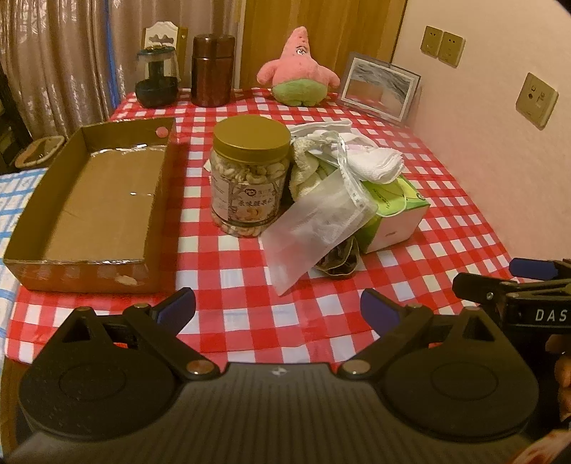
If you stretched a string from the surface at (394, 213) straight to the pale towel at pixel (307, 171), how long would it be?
12 cm.
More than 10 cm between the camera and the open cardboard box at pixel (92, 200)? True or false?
True.
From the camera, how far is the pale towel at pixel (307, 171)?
32 cm.
